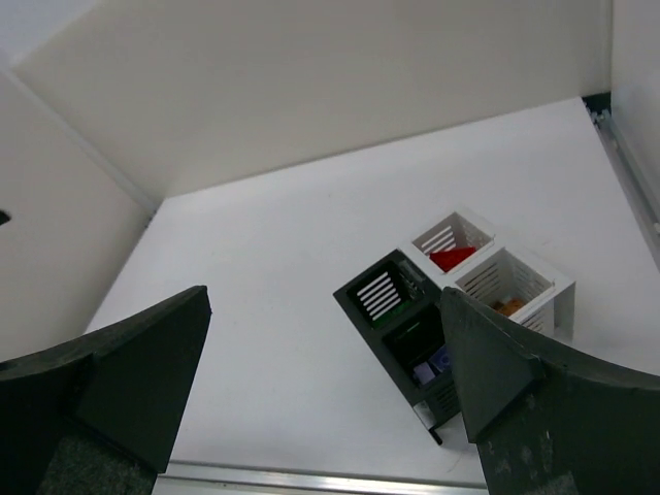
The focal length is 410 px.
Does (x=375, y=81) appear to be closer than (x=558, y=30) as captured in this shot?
No

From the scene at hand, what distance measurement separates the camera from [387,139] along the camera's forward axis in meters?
0.935

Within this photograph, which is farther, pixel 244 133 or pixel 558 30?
pixel 244 133

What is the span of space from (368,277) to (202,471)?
381 millimetres

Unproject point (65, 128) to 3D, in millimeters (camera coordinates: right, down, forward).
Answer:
(-710, -302, 1038)

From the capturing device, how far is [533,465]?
8.0 centimetres

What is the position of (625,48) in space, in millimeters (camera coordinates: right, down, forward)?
(467, -319, 653)

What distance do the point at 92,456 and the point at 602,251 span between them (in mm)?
645

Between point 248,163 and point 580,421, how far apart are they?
1.053 meters

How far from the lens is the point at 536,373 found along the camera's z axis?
0.077 m

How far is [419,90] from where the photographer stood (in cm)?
83.1

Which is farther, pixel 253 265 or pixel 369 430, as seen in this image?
pixel 253 265

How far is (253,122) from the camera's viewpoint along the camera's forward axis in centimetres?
94.9

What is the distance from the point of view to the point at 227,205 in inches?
41.01

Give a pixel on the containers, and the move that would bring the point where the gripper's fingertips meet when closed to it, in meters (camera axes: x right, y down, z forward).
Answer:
[356, 300], offset (0.029, 0.056, 0.396)

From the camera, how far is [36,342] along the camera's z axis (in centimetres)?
89.0

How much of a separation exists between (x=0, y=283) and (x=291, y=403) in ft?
2.334

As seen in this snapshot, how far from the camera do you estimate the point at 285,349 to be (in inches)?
26.54
